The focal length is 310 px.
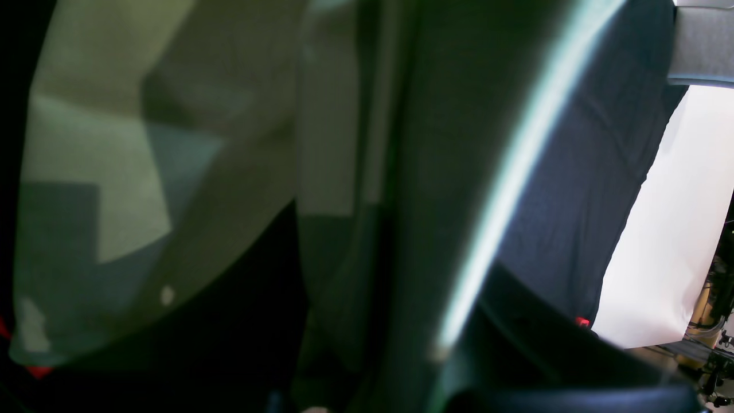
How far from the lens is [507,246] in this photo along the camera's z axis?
0.979 feet

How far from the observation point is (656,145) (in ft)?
1.507

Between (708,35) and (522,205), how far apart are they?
0.456m

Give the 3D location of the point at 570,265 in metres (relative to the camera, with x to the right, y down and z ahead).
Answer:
(0.249, 0.072, 0.386)

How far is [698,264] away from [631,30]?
3.254 ft

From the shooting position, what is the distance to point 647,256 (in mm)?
577

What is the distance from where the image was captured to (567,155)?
0.320 m

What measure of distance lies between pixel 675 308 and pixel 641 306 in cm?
38.6

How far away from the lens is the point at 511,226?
0.293m

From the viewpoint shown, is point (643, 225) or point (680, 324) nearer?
point (643, 225)

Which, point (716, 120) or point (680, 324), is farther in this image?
point (680, 324)

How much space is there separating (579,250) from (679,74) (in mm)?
291

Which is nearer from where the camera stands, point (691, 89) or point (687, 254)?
point (691, 89)

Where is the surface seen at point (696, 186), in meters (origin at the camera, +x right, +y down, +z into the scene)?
(0.721, -0.045, 0.680)

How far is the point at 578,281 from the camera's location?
0.411m

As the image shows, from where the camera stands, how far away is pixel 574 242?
1.236ft

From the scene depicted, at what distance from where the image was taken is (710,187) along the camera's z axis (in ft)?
2.530

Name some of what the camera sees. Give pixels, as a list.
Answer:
- T-shirt (115, 172)
